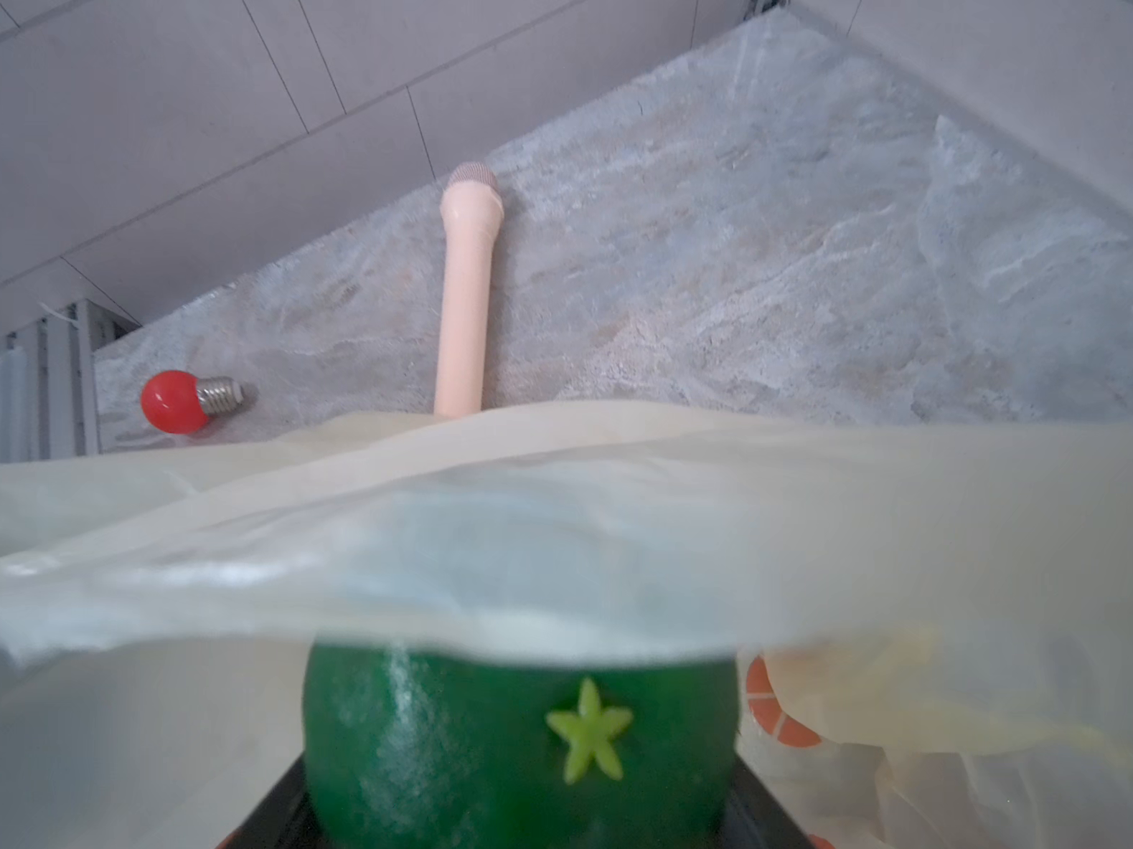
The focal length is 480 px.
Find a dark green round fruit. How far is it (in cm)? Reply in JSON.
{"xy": [412, 772], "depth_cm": 5.6}
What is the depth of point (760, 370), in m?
0.324
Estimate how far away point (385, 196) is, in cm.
49.8
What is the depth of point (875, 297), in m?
0.330
